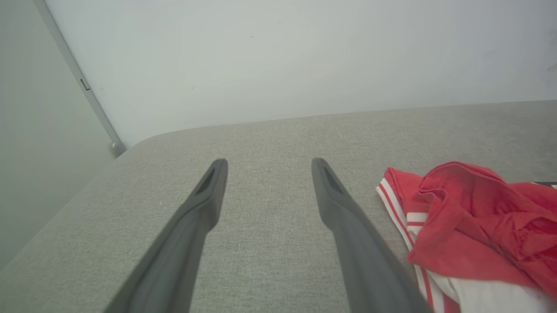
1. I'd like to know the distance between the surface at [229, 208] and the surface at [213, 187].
I get 179 millimetres.
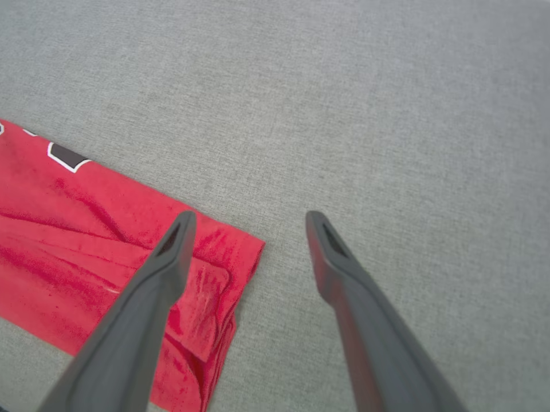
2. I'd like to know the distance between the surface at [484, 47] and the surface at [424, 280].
I get 217 millimetres.
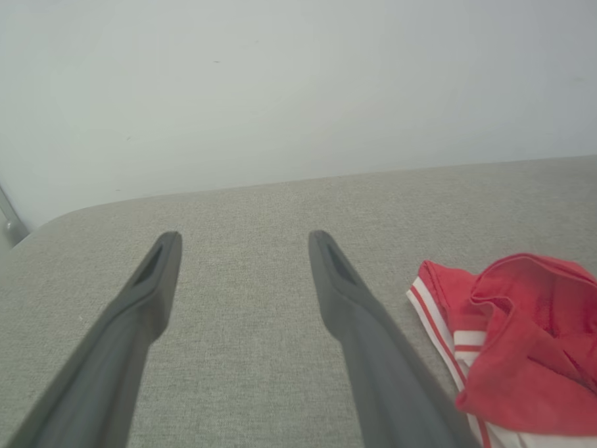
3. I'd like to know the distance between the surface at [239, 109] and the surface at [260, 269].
I get 414 millimetres.
